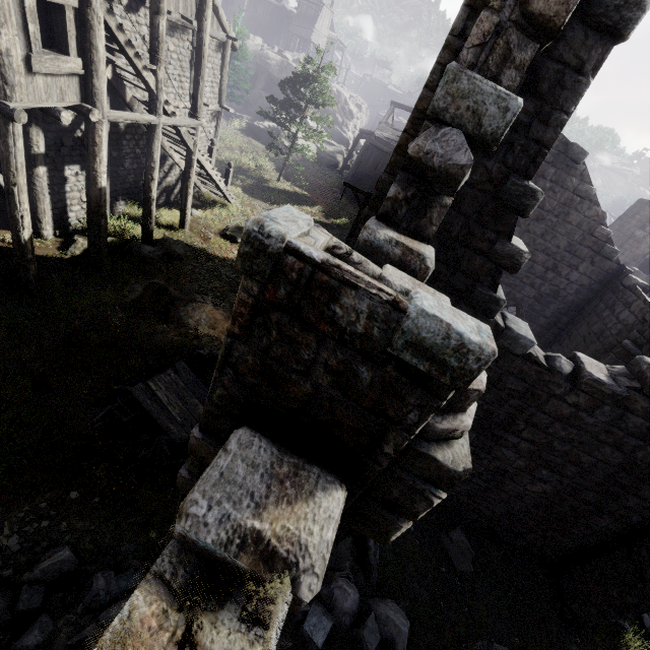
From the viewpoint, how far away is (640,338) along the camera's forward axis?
34.9 ft

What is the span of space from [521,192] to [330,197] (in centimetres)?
2440

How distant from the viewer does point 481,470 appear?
8844 mm

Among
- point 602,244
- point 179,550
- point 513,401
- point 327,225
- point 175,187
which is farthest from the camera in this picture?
point 327,225

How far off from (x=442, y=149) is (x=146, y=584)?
3.56 m

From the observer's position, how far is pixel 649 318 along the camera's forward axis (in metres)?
11.0

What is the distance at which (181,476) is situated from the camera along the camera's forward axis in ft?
9.55

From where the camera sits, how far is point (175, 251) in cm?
1377

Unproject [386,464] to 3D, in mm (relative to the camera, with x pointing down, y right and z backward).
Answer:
(915, 402, -2129)

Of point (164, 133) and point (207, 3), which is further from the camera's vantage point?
point (164, 133)

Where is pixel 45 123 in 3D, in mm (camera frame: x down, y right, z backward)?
(-6198, -8603, -9992)

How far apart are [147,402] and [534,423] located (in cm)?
939

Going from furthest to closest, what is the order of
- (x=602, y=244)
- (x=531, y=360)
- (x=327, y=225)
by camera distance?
1. (x=327, y=225)
2. (x=602, y=244)
3. (x=531, y=360)

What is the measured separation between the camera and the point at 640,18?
432 cm

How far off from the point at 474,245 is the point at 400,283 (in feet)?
14.6

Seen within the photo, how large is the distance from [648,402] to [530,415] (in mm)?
2108

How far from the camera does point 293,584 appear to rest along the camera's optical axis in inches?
58.9

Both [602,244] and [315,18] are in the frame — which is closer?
[602,244]

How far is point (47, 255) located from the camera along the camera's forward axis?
11.1 meters

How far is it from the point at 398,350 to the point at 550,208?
15364 mm

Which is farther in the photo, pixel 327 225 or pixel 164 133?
pixel 327 225

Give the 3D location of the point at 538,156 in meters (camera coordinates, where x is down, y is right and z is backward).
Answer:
(-2.76, 3.50, -5.33)

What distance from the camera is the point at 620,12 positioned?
4.34 m
